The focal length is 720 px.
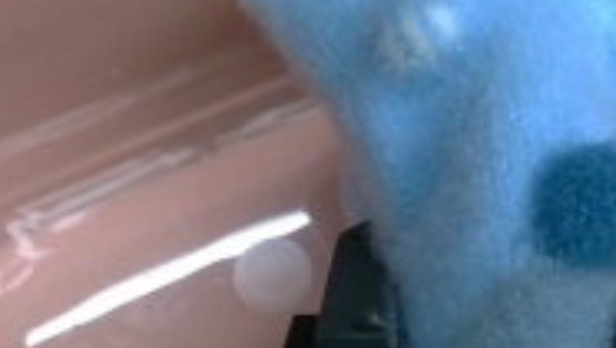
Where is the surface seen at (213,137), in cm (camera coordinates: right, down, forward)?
(-2.1, -0.8, 17.0)

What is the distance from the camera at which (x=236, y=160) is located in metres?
0.168

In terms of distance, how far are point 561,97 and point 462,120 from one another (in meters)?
0.012

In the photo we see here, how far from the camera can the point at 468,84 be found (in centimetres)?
8.6

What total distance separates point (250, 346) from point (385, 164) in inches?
3.04

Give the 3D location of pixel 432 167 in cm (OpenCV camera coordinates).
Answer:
(1.5, -0.1, 8.7)

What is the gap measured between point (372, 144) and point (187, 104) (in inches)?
3.39

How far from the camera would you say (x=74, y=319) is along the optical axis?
0.522 feet

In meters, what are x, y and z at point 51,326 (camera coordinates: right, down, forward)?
(-0.054, 0.033, 0.159)

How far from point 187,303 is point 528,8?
10.1 centimetres

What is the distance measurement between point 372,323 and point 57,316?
100 mm

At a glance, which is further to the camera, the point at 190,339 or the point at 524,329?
the point at 190,339

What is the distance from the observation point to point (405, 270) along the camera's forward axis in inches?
3.33

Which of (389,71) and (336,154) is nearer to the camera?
(389,71)

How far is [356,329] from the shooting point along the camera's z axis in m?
0.079

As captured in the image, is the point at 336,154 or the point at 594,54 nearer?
the point at 594,54

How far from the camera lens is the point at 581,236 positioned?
2.95 inches

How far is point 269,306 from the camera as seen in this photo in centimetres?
15.6

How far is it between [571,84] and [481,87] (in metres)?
0.010

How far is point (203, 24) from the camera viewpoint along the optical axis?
15.4 centimetres

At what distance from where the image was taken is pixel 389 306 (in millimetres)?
83
